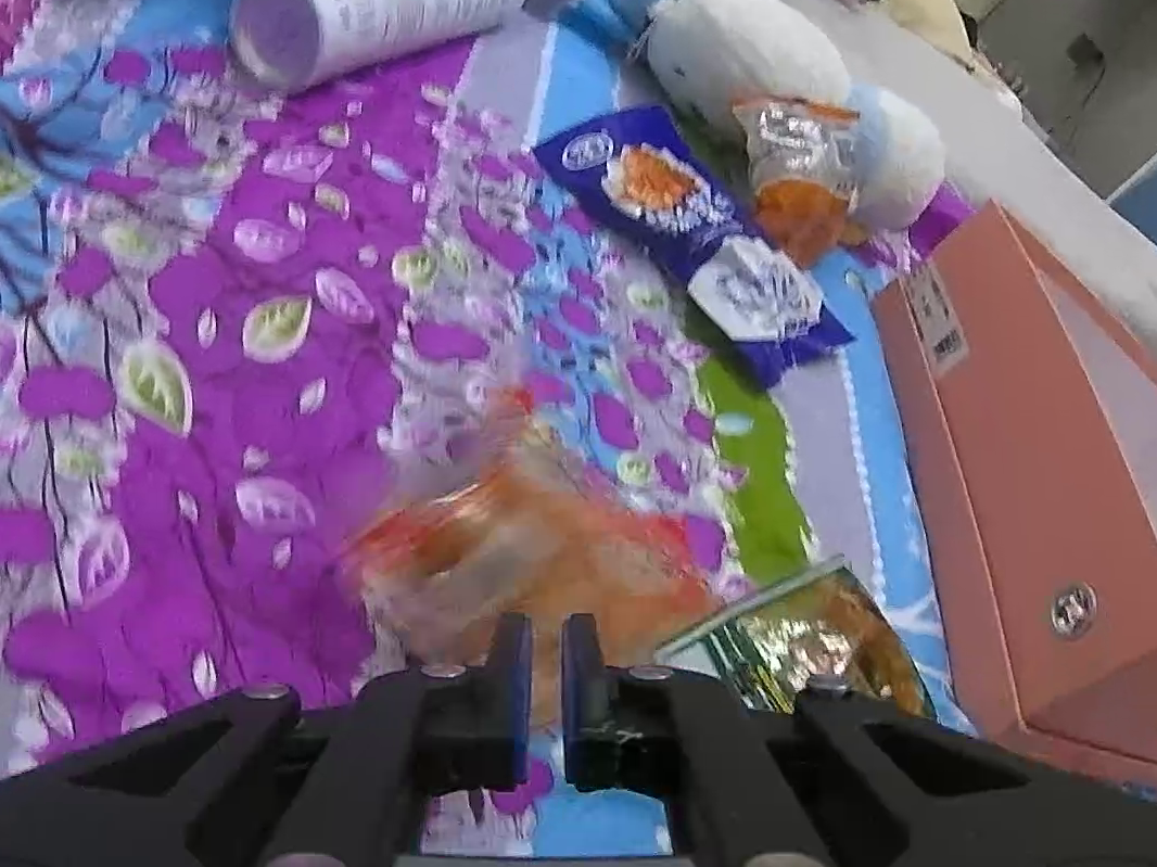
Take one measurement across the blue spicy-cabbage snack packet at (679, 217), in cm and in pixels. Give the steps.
Real size ~ 17.8 cm
Opposite edges: (586, 121), (817, 358)
Size in the image = sqrt((817 - 586)**2 + (358 - 121)**2) = 331 px
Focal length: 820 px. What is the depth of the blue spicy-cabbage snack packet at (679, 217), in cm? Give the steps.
Depth = focal length * real size / size in the image = 820 * 17.8 / 331 = 44.1 cm
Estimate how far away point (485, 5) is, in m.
0.409
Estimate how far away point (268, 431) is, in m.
0.229
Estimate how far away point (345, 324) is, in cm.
26.1
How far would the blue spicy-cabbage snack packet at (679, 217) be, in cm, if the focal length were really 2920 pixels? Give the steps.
Depth = focal length * real size / size in the image = 2920 * 17.8 / 331 = 157.0 cm
